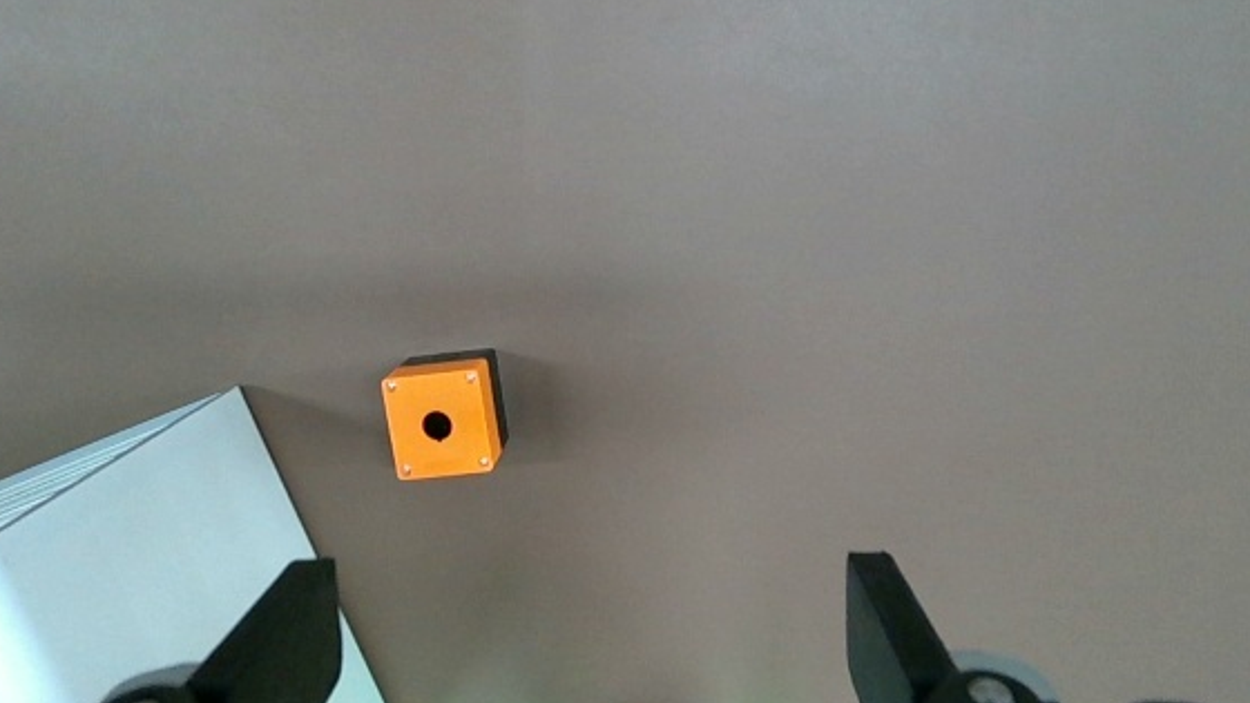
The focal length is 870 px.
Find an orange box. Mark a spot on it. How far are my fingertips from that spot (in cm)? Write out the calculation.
Where the fingertips would meet: at (593, 567), depth ≈ 16.4 cm
Orange box: at (438, 396), depth ≈ 62.8 cm
Forward = object depth - fingertip depth = 62.8 - 16.4 = 46.4 cm
Right of the fingertips ≈ -14.3 cm
Down from the fingertips ≈ 4.4 cm
Distance = √(forward² + right² + down²) = √(46.4² + (-14.3)² + 4.4²) = 48.8 cm
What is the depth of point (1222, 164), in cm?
64.1
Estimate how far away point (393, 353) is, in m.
0.689
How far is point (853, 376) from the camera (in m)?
0.678
